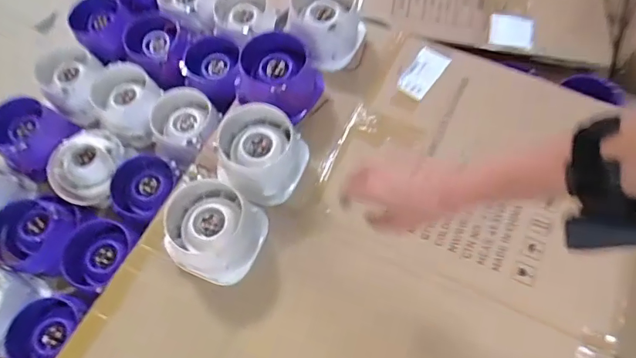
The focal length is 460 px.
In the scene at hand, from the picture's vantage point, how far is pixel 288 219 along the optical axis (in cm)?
73.2

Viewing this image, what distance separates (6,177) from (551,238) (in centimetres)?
92.6

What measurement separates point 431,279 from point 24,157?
0.737 metres

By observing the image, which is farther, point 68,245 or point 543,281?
point 68,245

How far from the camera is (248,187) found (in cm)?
72.5

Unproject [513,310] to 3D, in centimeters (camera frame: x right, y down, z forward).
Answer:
(27.7, 18.7, 65.7)

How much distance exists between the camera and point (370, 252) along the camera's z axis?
68.7 centimetres

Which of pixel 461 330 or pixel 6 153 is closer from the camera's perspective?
pixel 461 330

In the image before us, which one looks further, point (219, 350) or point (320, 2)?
point (320, 2)

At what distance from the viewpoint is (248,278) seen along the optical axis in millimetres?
702

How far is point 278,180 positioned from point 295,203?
5.8 centimetres

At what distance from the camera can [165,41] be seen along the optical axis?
3.121 ft

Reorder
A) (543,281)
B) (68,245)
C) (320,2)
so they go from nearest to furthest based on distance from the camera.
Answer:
(543,281) → (68,245) → (320,2)

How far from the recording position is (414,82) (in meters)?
0.830

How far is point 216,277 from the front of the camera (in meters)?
0.694

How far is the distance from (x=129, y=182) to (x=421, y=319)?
1.779ft

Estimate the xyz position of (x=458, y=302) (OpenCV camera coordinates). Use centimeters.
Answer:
(20.3, 17.9, 67.0)

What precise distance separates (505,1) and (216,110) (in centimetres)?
71.3

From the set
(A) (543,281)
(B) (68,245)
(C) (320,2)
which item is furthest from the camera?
(C) (320,2)

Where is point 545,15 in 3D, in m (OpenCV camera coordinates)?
(0.611, -0.441, 1.244)

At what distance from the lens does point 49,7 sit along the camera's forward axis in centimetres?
170.1

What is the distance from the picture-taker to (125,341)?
2.212 ft

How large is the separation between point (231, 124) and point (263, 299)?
27.9cm
